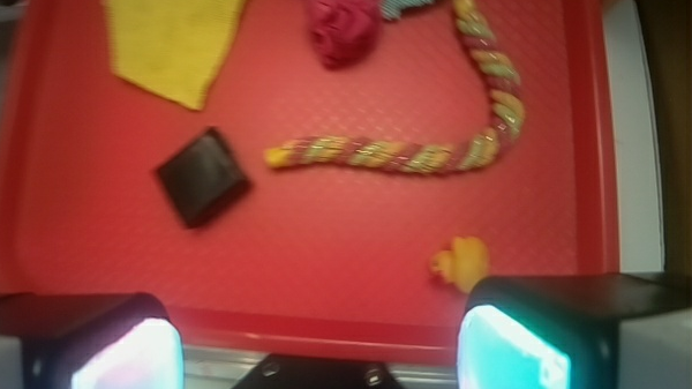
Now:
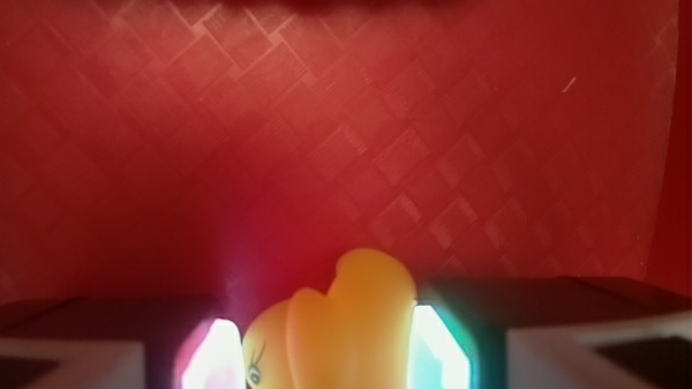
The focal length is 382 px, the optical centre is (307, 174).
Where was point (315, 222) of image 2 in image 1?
[447, 232]
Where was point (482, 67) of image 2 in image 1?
[494, 187]
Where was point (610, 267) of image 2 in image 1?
[559, 252]
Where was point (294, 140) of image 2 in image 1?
[440, 210]
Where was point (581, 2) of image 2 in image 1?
[528, 165]
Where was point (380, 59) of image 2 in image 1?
[462, 188]
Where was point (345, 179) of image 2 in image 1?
[455, 220]
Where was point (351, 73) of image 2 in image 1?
[454, 192]
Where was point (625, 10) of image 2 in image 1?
[547, 164]
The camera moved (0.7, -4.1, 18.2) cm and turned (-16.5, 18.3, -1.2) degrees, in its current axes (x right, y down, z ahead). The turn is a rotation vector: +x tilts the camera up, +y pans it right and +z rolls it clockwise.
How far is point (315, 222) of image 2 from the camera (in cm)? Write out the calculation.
Same point in image 1: (447, 232)
Lens distortion: small
Without the rotation = (447, 232) rotated by (16.5, -18.3, 1.2) degrees = (318, 122)
Shift in y = 122 - 222 = -100 px
Pixels from centre = 122 - 174 = -52 px
Depth = (focal length * move down - pixels from centre * move ahead) / shift = (382 * (-4.1) - (-52) * 18.2) / (-100) = (-1566.2 - (-946.4)) / (-100) = -619.8 / (-100) = 6.2 cm
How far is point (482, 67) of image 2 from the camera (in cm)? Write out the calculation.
Same point in image 1: (494, 187)
Lens distortion: small
Without the rotation = (494, 187) rotated by (16.5, -18.3, 1.2) degrees = (363, 81)
Shift in x = 363 - 482 = -119 px
Pixels from centre = 363 - 307 = 56 px
Depth = (focal length * move right - pixels from centre * move ahead) / shift = (382 * 0.7 - 56 * 18.2) / (-119) = (267.4 - 1019.2) / (-119) = -751.8 / (-119) = 6.3 cm
